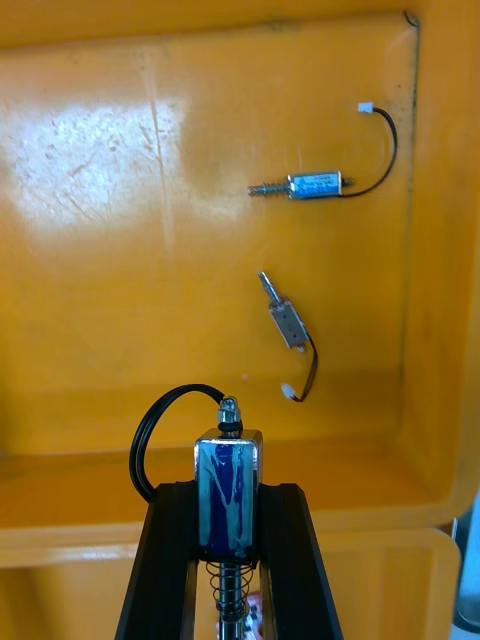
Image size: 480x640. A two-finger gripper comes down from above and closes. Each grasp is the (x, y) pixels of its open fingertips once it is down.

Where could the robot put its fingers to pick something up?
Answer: [[259, 329], [308, 299]]

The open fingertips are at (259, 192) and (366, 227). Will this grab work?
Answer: No

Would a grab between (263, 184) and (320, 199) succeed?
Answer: No

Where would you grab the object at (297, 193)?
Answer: [[304, 218], [307, 154]]

